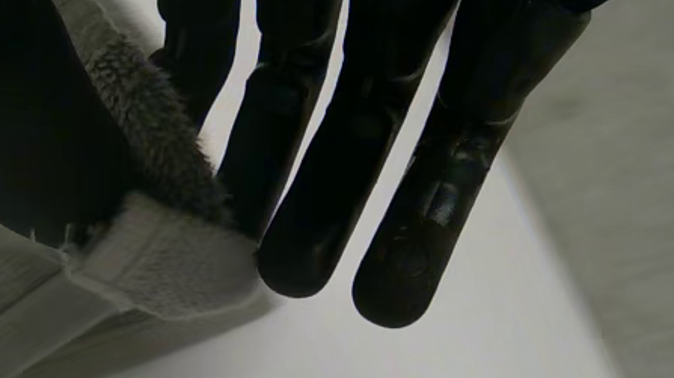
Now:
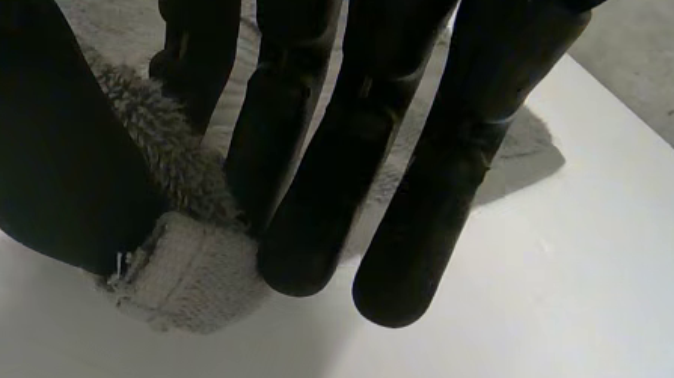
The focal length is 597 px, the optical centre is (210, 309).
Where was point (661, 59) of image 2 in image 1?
[608, 252]
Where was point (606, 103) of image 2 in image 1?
[549, 275]
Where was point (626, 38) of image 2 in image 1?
[587, 224]
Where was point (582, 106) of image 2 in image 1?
[520, 275]
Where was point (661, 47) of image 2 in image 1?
[610, 243]
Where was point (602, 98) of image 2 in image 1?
[546, 270]
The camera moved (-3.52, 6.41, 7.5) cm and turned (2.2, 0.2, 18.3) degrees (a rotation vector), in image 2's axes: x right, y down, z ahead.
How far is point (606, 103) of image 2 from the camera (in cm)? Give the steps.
Match in image 1: (549, 275)
Lens distortion: small
With the camera's turn undone = (549, 275) rotated by (-2.2, -0.2, -18.3) degrees = (521, 194)
Shift in y = 194 - 103 = 91 px
Pixels from centre = 194 - 309 = -115 px
Depth = (focal length · move down - pixels from centre · move ahead) / shift = (597 · 6.41 - (-115) · 7.5) / 91 = (3826.77 - (-862.5)) / 91 = 4689.27 / 91 = 51.5 cm
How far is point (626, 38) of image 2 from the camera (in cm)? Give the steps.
Match in image 1: (587, 224)
Lens distortion: small
With the camera's turn undone = (587, 224) rotated by (-2.2, -0.2, -18.3) degrees = (539, 135)
Shift in y = 135 - 38 = 97 px
Pixels from centre = 135 - 309 = -174 px
Depth = (focal length · move down - pixels from centre · move ahead) / shift = (597 · 6.41 - (-174) · 7.5) / 97 = (3826.77 - (-1305)) / 97 = 5131.77 / 97 = 52.9 cm
